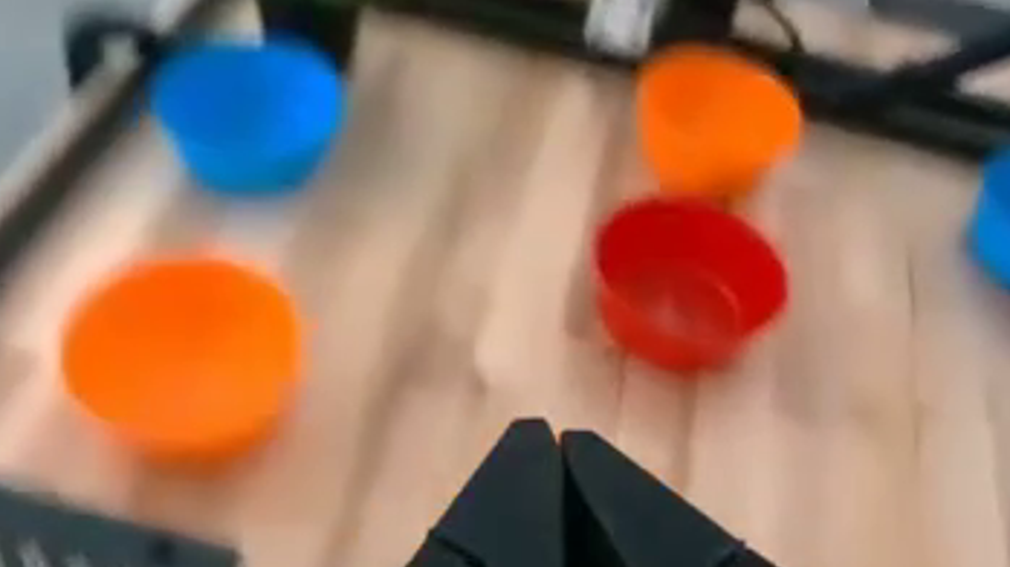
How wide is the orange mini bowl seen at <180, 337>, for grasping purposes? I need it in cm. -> It's about 11.4 centimeters across.
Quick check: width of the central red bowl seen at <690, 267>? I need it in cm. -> Probably around 11.1 centimeters.
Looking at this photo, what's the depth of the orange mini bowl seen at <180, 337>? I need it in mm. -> 515 millimeters or so.
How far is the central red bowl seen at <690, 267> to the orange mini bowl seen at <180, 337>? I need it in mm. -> Estimated: 316 millimeters.
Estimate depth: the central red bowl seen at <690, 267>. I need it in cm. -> 60.6 centimeters, roughly.
